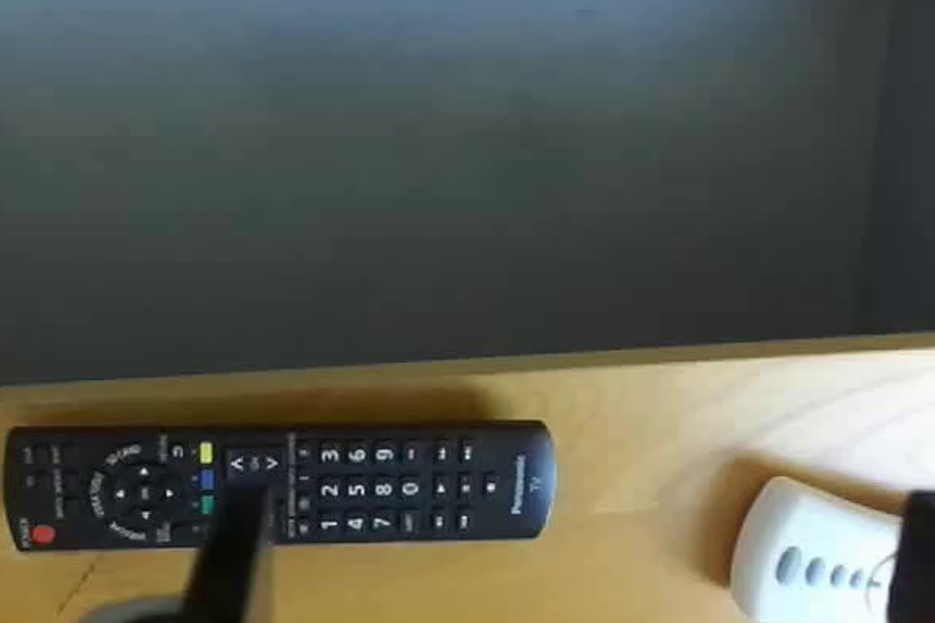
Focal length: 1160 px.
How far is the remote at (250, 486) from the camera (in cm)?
44.9
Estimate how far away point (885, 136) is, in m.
0.670
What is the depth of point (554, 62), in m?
0.652
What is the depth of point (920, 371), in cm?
48.6
